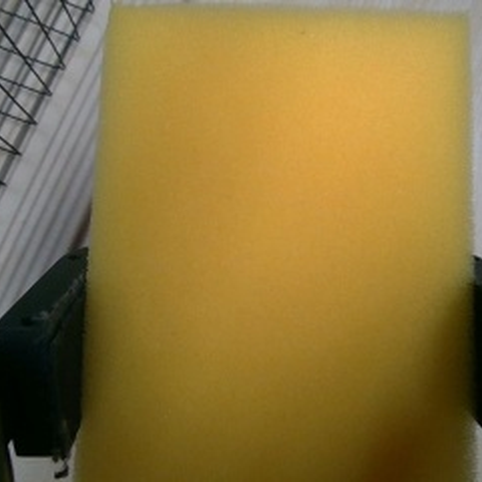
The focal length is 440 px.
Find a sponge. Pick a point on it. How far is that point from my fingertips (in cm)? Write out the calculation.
Where the fingertips would meet: at (264, 270), depth ≈ 11.4 cm
Sponge: at (284, 242), depth ≈ 7.4 cm
Forward = object depth − fingertip depth = 7.4 − 11.4 = -4.0 cm
Right of the fingertips ≈ 0.0 cm
Down from the fingertips ≈ -0.7 cm
Total distance = √(forward² + right² + down²) = √((-4.0)² + 0.0² + (-0.7)²) = 4.1 cm
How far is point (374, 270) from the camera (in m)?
0.074
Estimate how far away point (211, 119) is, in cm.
7.4
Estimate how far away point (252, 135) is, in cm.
7.4
